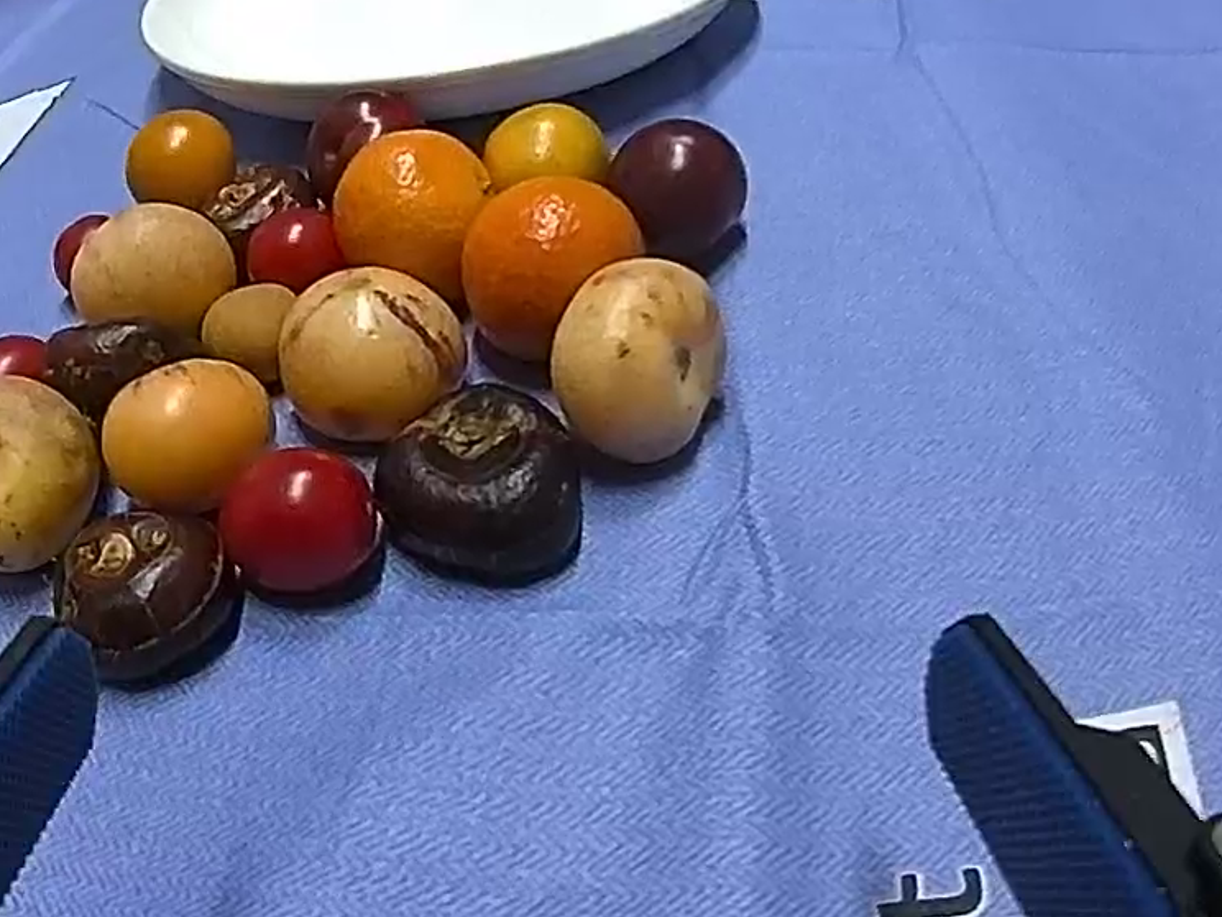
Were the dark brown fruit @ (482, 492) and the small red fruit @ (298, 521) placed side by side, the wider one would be the dark brown fruit.
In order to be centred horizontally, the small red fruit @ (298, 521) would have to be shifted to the right.
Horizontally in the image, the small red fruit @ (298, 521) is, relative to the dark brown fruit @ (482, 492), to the left.
